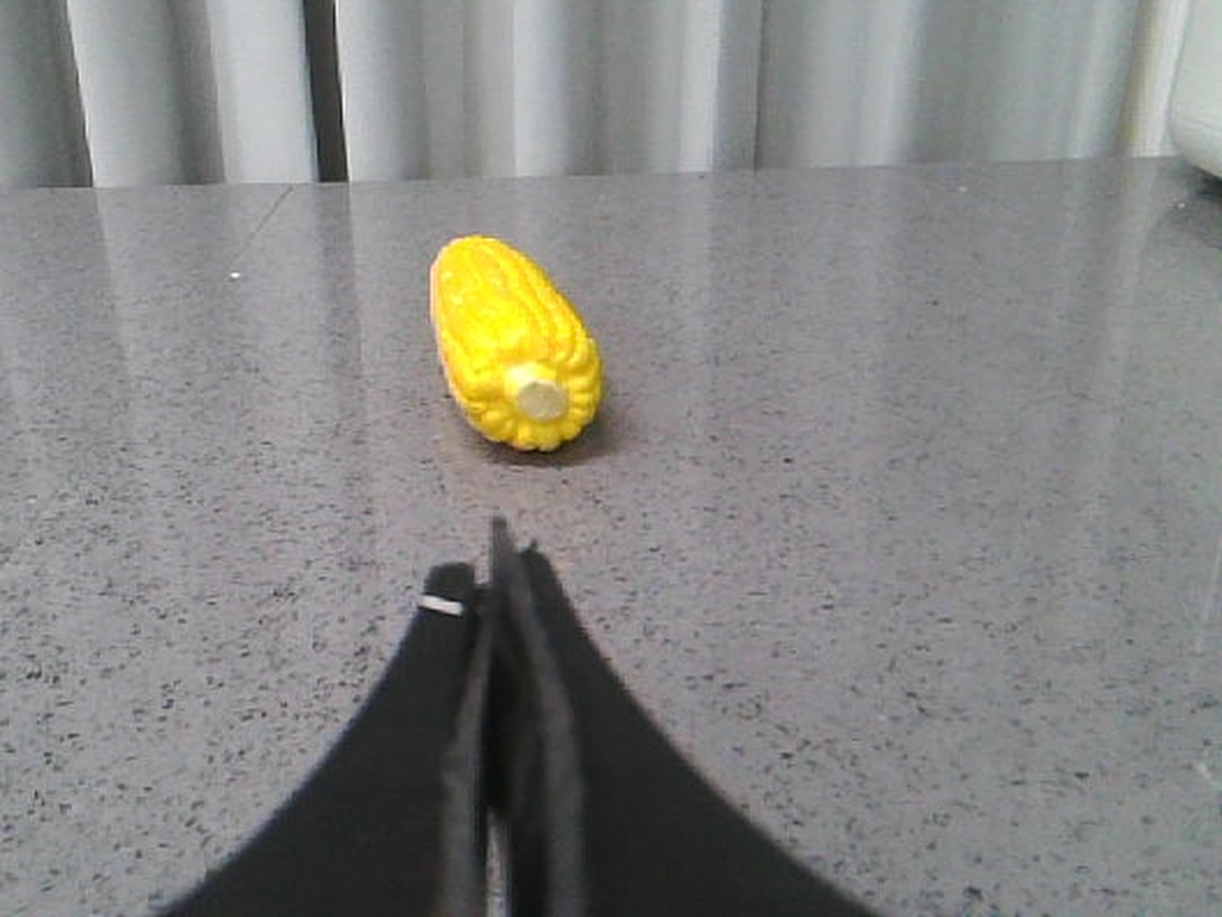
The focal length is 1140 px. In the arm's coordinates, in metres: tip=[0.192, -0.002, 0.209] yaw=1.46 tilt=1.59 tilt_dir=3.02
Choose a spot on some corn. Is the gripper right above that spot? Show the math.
Corn: pixel (514, 336)
Where the gripper would land: below the picture
Offset right in the picture ≈ 0.005 m
Offset up in the picture ≈ 0.243 m
Picture right, in the arm's axes = (cos(yaw), sin(yaw)) = (cos(1.46), sin(1.46)) = (0.111, 0.994)
Picture up, in the arm's axes = (-sin(yaw), cos(yaw)) = (-0.994, 0.111)
Move = offset right × picture right + offset up × picture up = 0.005 × (0.111, 0.994) + 0.243 × (-0.994, 0.111) = (-0.241, 0.032) m
Target = tip + move = (0.192, -0.002) + (-0.241, 0.032) = (-0.049, 0.030) m
Length of the move = √((-0.241)² + 0.032²) = 0.243 m
Lined up (within 0.02 m)? 0.243 ≥ 0.02, so no
